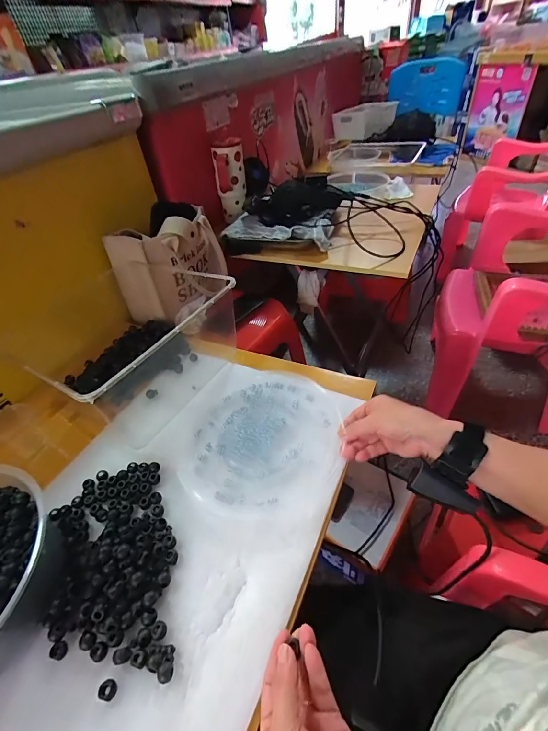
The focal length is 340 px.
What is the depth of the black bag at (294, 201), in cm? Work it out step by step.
Edges: (247, 211), (354, 195)
Physical span ≈ 32.5 cm
Span in pixels = √((354 − 247)² + (211 − 195)²) = 108 px
Depth = focal length × physical span / span in pixels = 340 × 32.5 / 108 = 102.3 cm
